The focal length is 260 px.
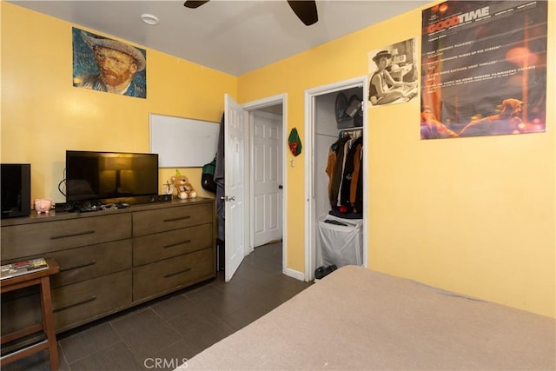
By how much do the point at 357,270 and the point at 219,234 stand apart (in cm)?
188

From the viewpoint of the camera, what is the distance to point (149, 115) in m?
2.74

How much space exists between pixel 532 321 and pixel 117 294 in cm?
256

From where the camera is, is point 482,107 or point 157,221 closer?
point 482,107

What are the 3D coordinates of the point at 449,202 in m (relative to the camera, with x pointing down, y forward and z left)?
(0.13, 1.92, -1.27)

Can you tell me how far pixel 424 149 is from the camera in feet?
6.63

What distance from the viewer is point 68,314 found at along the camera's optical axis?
186 centimetres

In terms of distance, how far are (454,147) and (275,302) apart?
6.38 feet

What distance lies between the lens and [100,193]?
222cm

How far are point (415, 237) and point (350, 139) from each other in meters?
1.43

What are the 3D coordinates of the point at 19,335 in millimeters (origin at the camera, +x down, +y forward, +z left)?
(956, 1651, 1645)

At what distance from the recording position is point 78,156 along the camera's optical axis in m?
2.11

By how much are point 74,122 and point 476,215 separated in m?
3.30

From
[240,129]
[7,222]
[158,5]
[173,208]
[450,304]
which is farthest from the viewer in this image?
[240,129]

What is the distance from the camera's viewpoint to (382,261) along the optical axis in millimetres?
2283

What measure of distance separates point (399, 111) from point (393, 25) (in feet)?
2.34

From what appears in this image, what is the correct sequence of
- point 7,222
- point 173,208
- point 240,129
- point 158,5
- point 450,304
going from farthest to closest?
point 240,129 → point 173,208 → point 158,5 → point 7,222 → point 450,304

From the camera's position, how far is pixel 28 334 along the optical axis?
5.52 feet

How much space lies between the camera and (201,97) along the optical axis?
10.5ft

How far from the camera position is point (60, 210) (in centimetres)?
202

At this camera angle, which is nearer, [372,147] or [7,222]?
[7,222]

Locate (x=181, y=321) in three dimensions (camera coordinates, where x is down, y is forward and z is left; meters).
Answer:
(1.08, 2.06, 0.77)

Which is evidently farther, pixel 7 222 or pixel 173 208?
pixel 173 208
